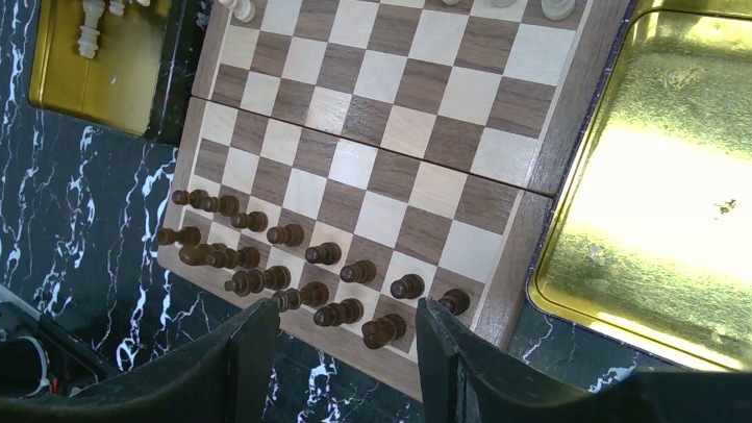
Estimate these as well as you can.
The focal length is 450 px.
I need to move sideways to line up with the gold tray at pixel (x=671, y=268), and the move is 6.8 inches to the right.
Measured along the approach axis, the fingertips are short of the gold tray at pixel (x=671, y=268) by 2.5 inches.
